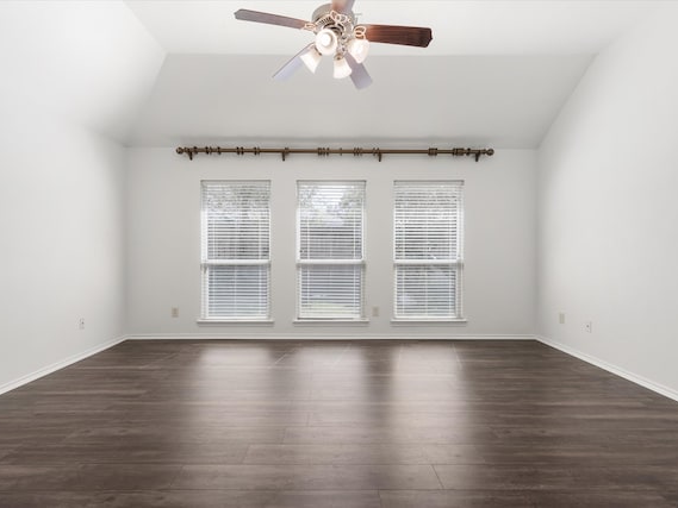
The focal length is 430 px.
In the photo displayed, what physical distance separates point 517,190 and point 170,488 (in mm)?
5109

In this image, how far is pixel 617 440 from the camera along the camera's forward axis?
8.18ft

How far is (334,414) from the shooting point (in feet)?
9.40

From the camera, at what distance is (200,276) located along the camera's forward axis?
18.0 ft

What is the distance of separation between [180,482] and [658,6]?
4712mm

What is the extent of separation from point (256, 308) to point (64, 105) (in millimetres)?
3035

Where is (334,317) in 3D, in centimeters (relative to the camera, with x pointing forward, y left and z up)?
(556, 6, -82)

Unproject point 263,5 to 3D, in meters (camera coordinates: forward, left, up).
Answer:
(3.51, 0.62, 2.04)

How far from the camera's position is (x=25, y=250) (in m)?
3.59

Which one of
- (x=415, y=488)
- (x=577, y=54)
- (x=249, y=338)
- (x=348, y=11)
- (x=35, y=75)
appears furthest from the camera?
(x=249, y=338)

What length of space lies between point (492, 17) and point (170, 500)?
4.18 metres

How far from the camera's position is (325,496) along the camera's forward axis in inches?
74.5

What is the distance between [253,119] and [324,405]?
350cm

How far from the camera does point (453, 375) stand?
3.85m

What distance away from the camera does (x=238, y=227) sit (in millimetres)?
5570

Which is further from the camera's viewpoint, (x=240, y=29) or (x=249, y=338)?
(x=249, y=338)

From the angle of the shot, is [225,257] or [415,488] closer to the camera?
[415,488]

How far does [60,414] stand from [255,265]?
2962 millimetres

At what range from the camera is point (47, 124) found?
385cm

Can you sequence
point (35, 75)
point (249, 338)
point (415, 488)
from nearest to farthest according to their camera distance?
point (415, 488) < point (35, 75) < point (249, 338)

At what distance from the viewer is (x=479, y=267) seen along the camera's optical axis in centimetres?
556

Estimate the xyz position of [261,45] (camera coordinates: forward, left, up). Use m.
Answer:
(4.21, 0.76, 2.05)

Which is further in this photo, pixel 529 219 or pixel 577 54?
pixel 529 219
